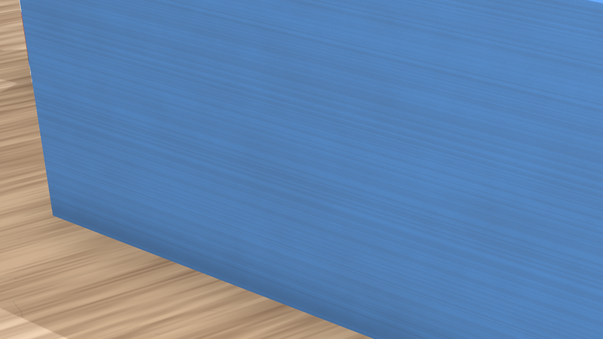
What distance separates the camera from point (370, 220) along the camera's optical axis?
498mm

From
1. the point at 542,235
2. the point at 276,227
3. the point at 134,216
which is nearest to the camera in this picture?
the point at 542,235

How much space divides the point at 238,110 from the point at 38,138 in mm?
272

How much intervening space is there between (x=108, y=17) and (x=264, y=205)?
0.136 metres

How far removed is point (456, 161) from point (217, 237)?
0.565ft

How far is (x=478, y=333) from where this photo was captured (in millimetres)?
496

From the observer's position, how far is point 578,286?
451mm

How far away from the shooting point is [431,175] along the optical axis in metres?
0.464

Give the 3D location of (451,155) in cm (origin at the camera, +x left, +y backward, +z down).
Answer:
(-7.2, -45.3, -0.7)

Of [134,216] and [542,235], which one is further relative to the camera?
[134,216]

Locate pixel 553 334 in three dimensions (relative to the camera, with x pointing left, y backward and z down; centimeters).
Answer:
(-12.5, -47.1, 8.2)

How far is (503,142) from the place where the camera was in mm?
436

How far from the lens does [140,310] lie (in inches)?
21.85

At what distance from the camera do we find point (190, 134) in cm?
53.6

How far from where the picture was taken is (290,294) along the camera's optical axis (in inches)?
21.83

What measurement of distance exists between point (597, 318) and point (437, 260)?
83 millimetres

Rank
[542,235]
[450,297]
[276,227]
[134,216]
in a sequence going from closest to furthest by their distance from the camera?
[542,235] < [450,297] < [276,227] < [134,216]

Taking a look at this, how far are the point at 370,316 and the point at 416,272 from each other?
0.048m

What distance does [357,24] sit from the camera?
17.57 inches

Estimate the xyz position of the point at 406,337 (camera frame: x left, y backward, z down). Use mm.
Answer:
(-58, -523, 93)

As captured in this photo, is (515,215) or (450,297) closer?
(515,215)

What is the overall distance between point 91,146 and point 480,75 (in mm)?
264

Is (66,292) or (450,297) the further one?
(66,292)
